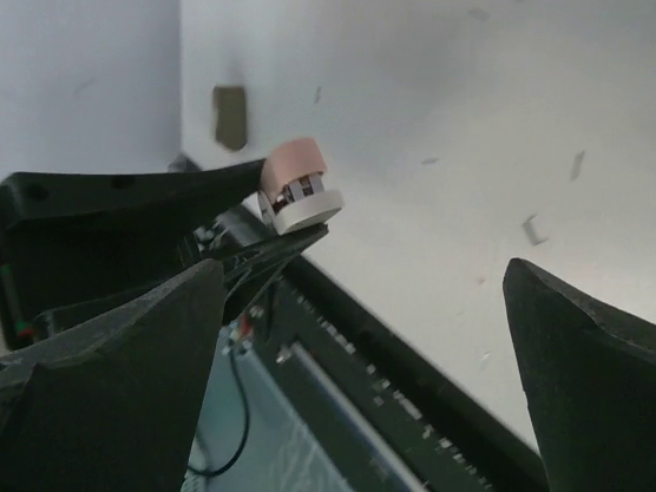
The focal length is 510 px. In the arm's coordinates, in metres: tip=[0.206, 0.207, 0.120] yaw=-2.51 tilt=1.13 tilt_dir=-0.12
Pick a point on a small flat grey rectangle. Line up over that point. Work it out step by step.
Small flat grey rectangle: at (230, 118)
Going straight down, the gripper lands at: (595, 217)
Error right in the picture ≈ -0.392 m
Error up in the picture ≈ 0.027 m
Picture right, in the arm's axes = (cos(yaw), sin(yaw)) = (cos(-2.51), sin(-2.51)) = (-0.807, -0.590)
Picture up, in the arm's axes = (-sin(yaw), cos(yaw)) = (0.590, -0.807)
Move = error right × picture right + error up × picture up = -0.392 × (-0.807, -0.590) + 0.027 × (0.590, -0.807) = (0.332, 0.209) m
Goal = tip + move = (0.206, 0.207) + (0.332, 0.209) = (0.538, 0.416) m
Distance to move = √(0.332² + 0.209²) = 0.392 m
Lined up before moving (within 0.02 m)? 0.392 ≥ 0.02, so no
